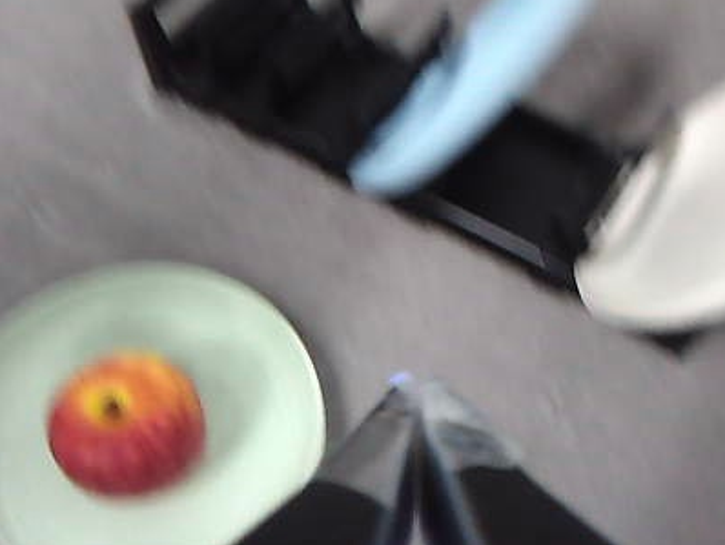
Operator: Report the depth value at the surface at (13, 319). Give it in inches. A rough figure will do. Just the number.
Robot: 19
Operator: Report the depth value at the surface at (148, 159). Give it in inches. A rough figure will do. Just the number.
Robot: 21
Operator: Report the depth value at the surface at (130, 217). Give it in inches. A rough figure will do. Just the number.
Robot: 21
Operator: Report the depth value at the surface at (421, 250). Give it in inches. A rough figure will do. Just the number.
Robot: 20
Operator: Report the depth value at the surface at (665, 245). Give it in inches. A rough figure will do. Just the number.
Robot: 18
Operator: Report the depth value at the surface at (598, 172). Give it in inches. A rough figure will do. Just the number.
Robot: 20
